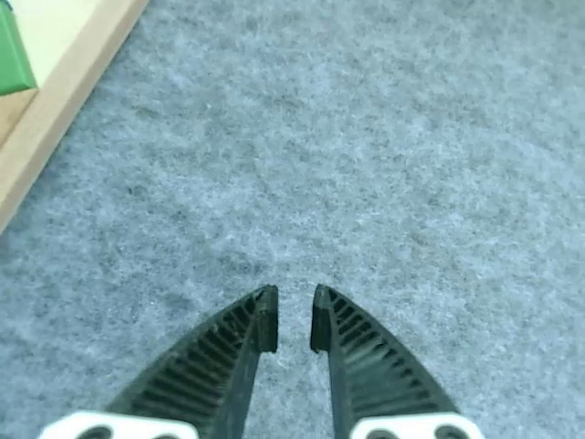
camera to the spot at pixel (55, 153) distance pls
The spot at pixel (55, 153) lies at roughly 142 millimeters from the camera.

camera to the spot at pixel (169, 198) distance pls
The spot at pixel (169, 198) lies at roughly 146 millimeters from the camera.

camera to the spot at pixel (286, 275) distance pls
The spot at pixel (286, 275) lies at roughly 148 millimeters from the camera.

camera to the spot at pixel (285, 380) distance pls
The spot at pixel (285, 380) lies at roughly 139 millimeters from the camera.

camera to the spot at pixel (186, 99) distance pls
The spot at pixel (186, 99) lies at roughly 155 millimeters from the camera.

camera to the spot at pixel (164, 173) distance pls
The spot at pixel (164, 173) lies at roughly 148 millimeters from the camera.

